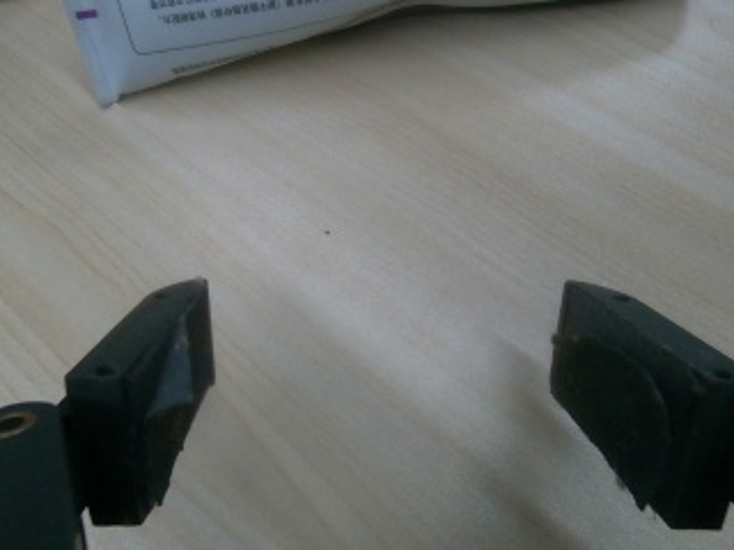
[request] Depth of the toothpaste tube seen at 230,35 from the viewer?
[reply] 143 mm
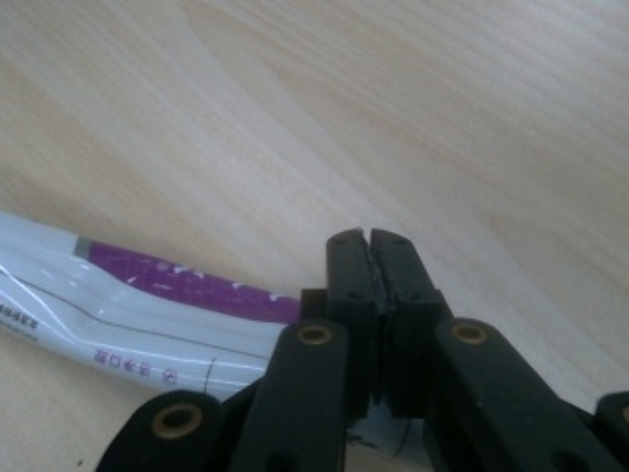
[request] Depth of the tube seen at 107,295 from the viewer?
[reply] 115 mm
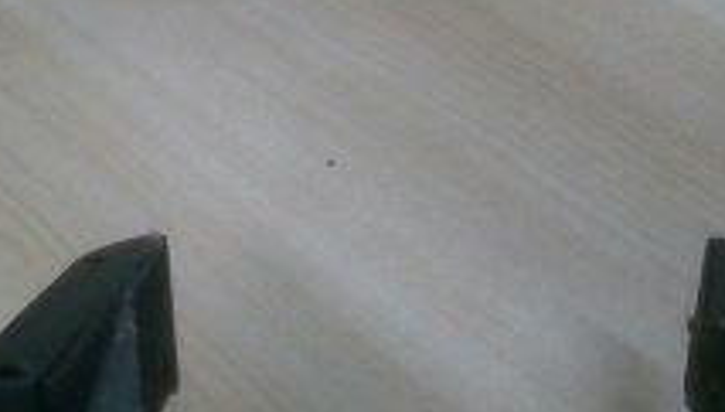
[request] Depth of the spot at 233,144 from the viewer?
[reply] 142 mm
